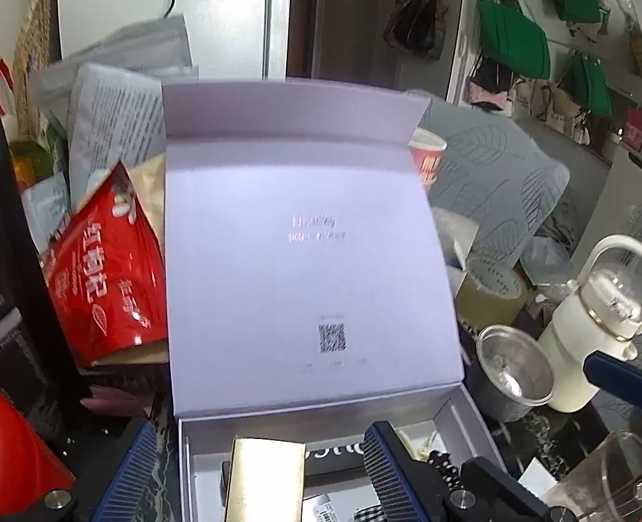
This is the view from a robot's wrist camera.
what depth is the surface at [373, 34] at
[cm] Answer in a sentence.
The surface at [373, 34] lies at roughly 245.4 cm from the camera.
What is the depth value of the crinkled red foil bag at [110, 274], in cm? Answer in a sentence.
The distance from the camera to the crinkled red foil bag at [110, 274] is 23.6 cm.
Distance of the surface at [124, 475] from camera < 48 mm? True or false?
False.
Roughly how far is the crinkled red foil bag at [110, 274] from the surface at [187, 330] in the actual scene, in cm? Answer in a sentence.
The distance separating the crinkled red foil bag at [110, 274] and the surface at [187, 330] is roughly 7.3 cm.
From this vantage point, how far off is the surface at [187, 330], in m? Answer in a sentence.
In this image, the depth of the surface at [187, 330] is roughly 0.230 m.
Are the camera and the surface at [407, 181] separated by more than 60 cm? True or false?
False.
